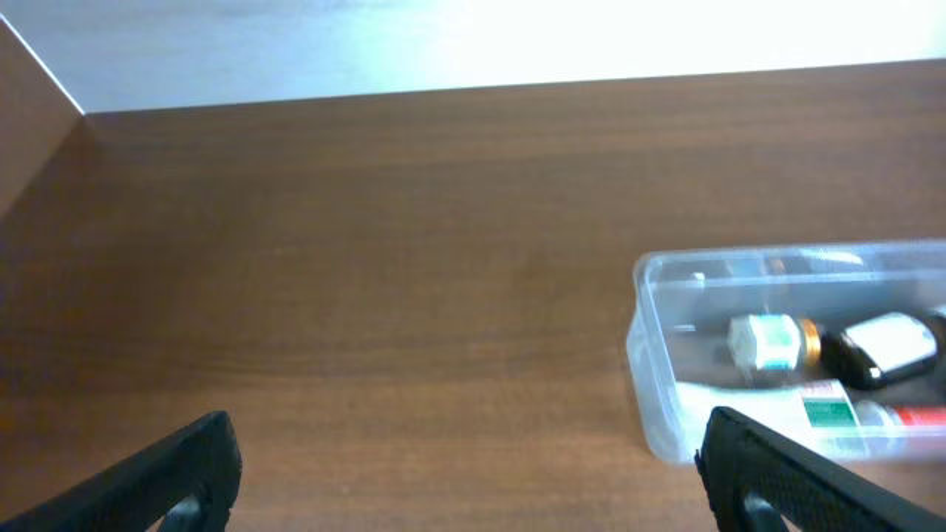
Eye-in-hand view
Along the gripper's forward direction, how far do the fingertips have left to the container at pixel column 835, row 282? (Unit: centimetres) The container at pixel column 835, row 282: 25.1 centimetres.
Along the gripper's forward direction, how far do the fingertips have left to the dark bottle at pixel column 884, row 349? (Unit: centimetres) The dark bottle at pixel column 884, row 349: 22.5 centimetres.
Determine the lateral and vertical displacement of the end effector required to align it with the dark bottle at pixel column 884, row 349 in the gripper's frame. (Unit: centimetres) It's 30.9 centimetres right and 14.1 centimetres down in the gripper's frame.
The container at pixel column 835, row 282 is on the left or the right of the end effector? For the container at pixel column 835, row 282, it's right.
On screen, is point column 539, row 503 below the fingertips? Yes.
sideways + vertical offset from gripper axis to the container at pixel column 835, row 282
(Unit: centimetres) Aligning the claw with the container at pixel column 835, row 282 in the gripper frame takes 27.6 centimetres right and 9.9 centimetres down.
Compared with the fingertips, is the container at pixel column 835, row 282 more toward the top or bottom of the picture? The container at pixel column 835, row 282 is closer to the top edge than the fingertips.
